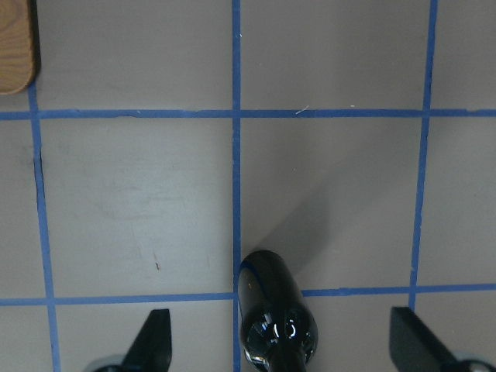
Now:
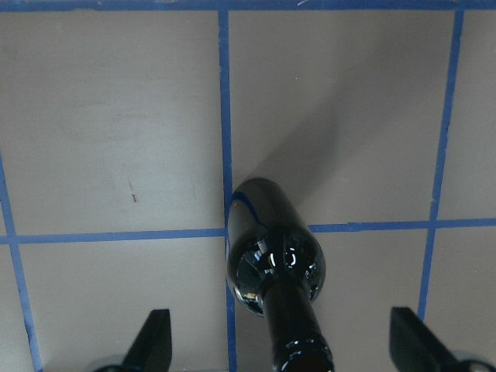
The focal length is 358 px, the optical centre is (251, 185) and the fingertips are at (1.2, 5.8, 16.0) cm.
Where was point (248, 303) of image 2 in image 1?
[256, 364]
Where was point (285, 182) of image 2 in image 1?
[286, 253]
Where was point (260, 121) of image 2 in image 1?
[265, 203]
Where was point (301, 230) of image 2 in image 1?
[298, 304]
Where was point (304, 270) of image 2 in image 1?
[301, 340]
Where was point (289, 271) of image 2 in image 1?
[289, 341]
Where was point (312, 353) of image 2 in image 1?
out of view
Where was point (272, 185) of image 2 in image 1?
[275, 257]
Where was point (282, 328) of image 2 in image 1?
out of view
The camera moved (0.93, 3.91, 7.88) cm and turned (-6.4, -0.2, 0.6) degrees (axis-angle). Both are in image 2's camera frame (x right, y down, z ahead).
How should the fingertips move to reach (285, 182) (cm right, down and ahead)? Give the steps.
Match in image 1: (286, 253)
Lens distortion: small
Without the rotation = (286, 253) rotated by (6.4, 0.2, -0.6) degrees = (287, 212)
Parallax in y = 212 - 182 = 30 px
Pixels from centre = 212 - 185 = 27 px
Depth = (focal length * move down - pixels from centre * move ahead) / parallax = (358 * 3.91 - 27 * 7.88) / 30 = (1399.78 - 212.76) / 30 = 1187.02 / 30 = 39.6 cm
Right of the camera = (x - centre x) * depth / focal length = (285 - 251) * 39.6 / 358 = 3.8 cm
Down from the camera = (y - centre y) * depth / focal length = (182 - 185) * 39.6 / 358 = -0.3 cm
Offset = (right, down, depth) - fingertips = (3.8, -0.3, 39.6) - (1.2, 5.8, 16.0) = (2.6, -6.1, 23.6) cm
If I closed now, would that point be between the fingertips? no
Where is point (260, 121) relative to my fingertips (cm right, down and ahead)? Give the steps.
Match in image 1: (265, 203)
Lens distortion: small
Without the rotation = (265, 203) rotated by (6.4, 0.2, -0.6) degrees = (266, 163)
Parallax in y = 163 - 121 = 42 px
Pixels from centre = 163 - 185 = -22 px
Depth = (focal length * move down - pixels from centre * move ahead) / parallax = (358 * 3.91 - (-22) * 7.88) / 42 = (1399.78 - (-173.36)) / 42 = 1573.14 / 42 = 37.5 cm
Right of the camera = (x - centre x) * depth / focal length = (260 - 251) * 37.5 / 358 = 0.9 cm
Down from the camera = (y - centre y) * depth / focal length = (121 - 185) * 37.5 / 358 = -6.7 cm
Offset = (right, down, depth) - fingertips = (0.9, -6.7, 37.5) - (1.2, 5.8, 16.0) = (-0.3, -12.5, 21.5) cm
If I closed now, would that point be between the fingertips? no
